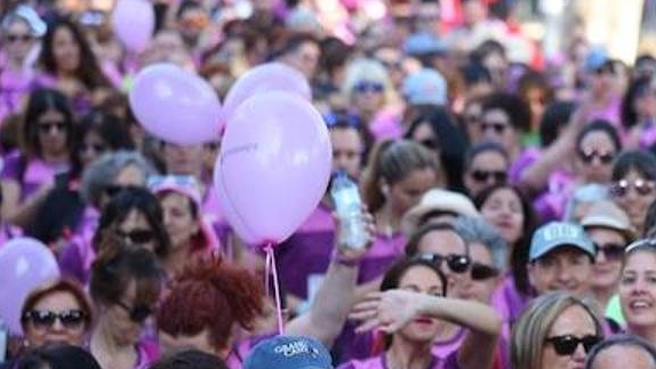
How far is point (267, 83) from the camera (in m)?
10.641
